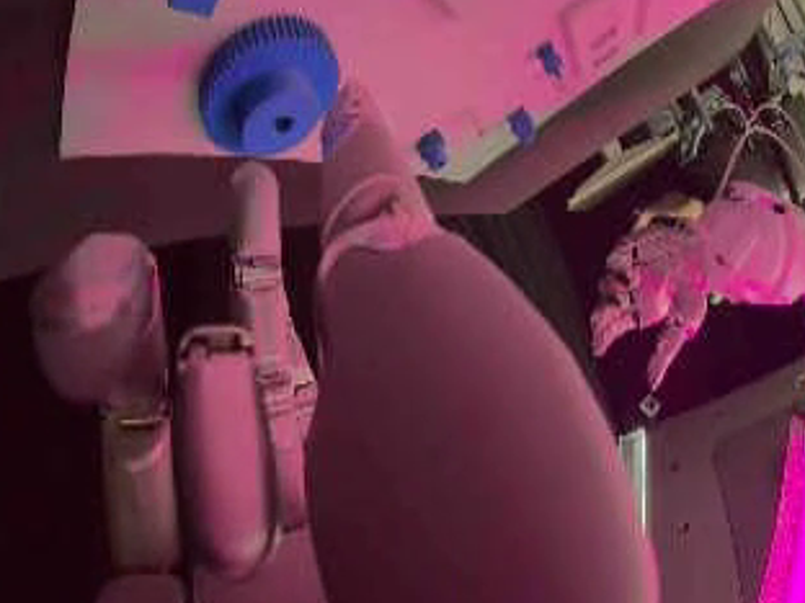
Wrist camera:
If the camera turned toward the round blue toothed gear and badly overshot, from which edge of the view would the round blue toothed gear leave, left or right?
right

If you stood where the camera is, facing the same way, which way, left or right, would you turn your head to look straight at the round blue toothed gear?
left

